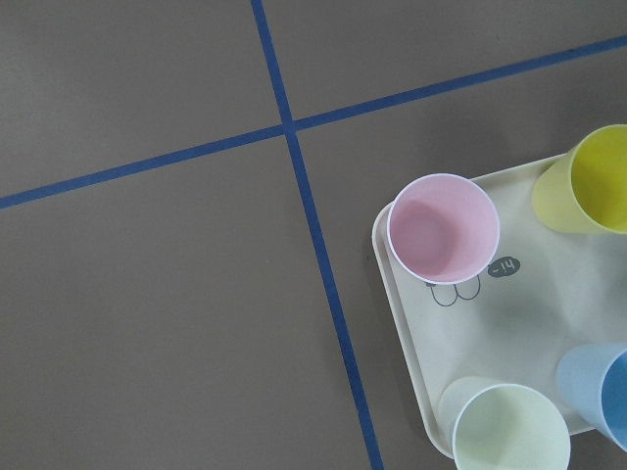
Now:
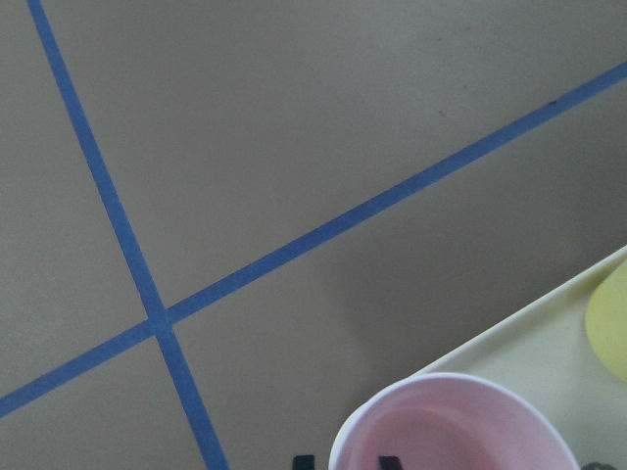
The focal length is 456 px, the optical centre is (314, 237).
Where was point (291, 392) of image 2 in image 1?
[359, 185]
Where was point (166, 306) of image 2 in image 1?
[293, 119]
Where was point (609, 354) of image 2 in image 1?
[538, 204]
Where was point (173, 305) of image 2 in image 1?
[299, 119]
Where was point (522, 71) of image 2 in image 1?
[560, 21]
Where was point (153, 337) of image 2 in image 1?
[283, 135]
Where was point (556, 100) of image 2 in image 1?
[574, 48]
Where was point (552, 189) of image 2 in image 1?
[547, 107]
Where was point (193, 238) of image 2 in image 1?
[317, 80]
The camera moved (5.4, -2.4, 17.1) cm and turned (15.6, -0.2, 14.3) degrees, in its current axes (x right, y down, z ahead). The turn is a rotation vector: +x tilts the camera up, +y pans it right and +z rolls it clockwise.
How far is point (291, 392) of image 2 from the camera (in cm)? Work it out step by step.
Same point in image 1: (359, 185)
Lens distortion: small
Corrected for the turn = (359, 185) rotated by (-15.6, 0.2, -14.3) degrees = (362, 299)
Shift in y = 299 - 392 = -93 px
Pixels from centre = 299 - 237 = 62 px
Depth = (focal length × move down - pixels from centre × move ahead) / shift = (456 × (-2.4) - 62 × 17.1) / (-93) = (-1094.4 - 1060.2) / (-93) = -2154.6 / (-93) = 23.2 cm
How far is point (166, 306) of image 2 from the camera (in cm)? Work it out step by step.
Same point in image 1: (293, 119)
Lens distortion: small
Corrected for the turn = (293, 119) rotated by (-15.6, 0.2, -14.3) degrees = (283, 253)
Shift in x = 283 - 166 = 117 px
Pixels from centre = 283 - 314 = -31 px
Depth = (focal length × move right - pixels from centre × move ahead) / shift = (456 × 5.4 - (-31) × 17.1) / 117 = (2462.4 - (-530.1)) / 117 = 2992.5 / 117 = 25.6 cm
